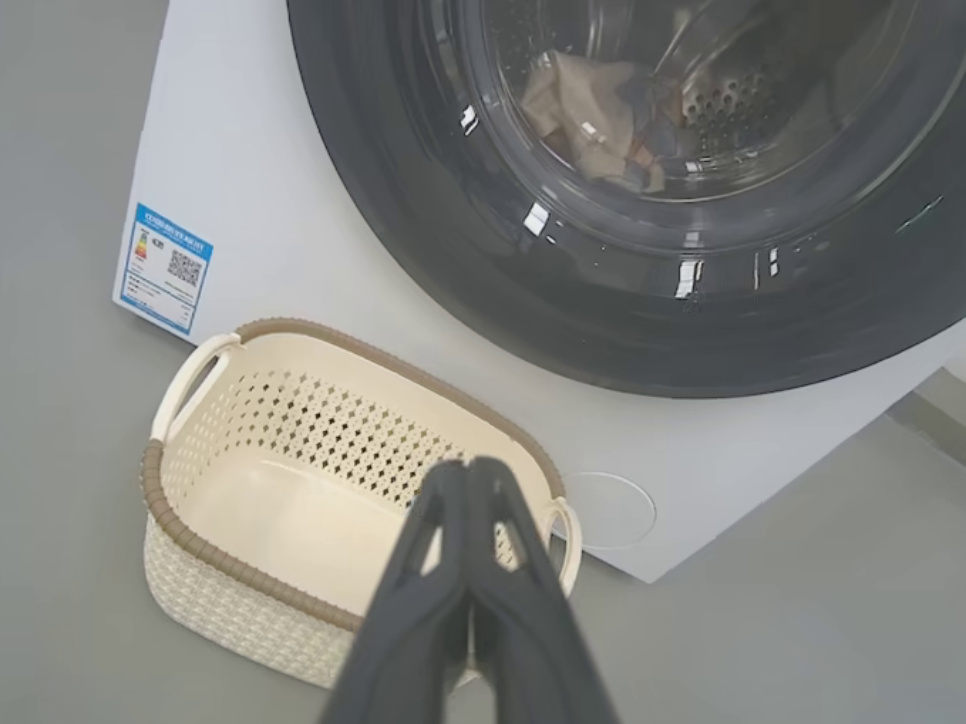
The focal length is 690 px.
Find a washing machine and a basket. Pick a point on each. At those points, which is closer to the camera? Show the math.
Washing machine: pixel (656, 130), depth ≈ 49.8 cm
Basket: pixel (302, 431), depth ≈ 57.2 cm
Comparison: 49.8 < 57.2
Closer to the camera: washing machine
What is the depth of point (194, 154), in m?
0.485
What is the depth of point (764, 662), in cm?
70.4
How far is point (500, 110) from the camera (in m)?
0.457
